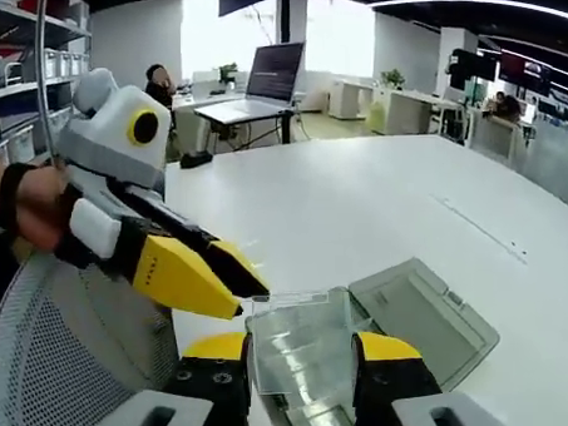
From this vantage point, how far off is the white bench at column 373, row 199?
Approx. 556 mm
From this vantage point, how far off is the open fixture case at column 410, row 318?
Approx. 258 mm
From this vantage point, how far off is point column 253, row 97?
Approx. 1062 mm
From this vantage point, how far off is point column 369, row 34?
Approx. 4519 mm
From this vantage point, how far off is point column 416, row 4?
Approx. 3745 mm
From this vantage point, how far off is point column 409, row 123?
Approx. 4122 mm
